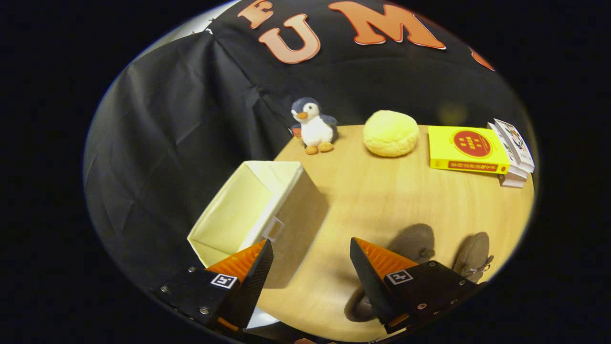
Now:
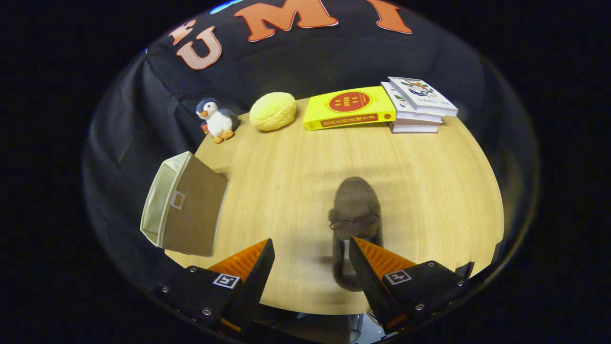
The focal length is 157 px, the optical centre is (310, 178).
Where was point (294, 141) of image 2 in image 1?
[417, 176]
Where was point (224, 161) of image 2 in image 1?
[321, 179]
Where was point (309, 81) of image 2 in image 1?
[420, 105]
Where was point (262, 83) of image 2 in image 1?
[364, 95]
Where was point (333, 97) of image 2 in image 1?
[455, 133]
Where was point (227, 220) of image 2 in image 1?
[322, 259]
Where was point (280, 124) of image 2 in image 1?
[401, 152]
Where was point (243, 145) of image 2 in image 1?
[348, 165]
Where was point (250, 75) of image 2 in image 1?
[355, 83]
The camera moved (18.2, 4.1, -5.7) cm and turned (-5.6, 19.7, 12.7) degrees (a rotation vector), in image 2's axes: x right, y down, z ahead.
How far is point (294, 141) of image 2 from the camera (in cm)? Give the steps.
Match in image 1: (417, 176)
Lens distortion: too large to triangulate
Depth ≈ 45.5 cm
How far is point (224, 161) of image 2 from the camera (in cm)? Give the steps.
Match in image 1: (321, 179)
Lens distortion: too large to triangulate
Depth ≈ 50.0 cm
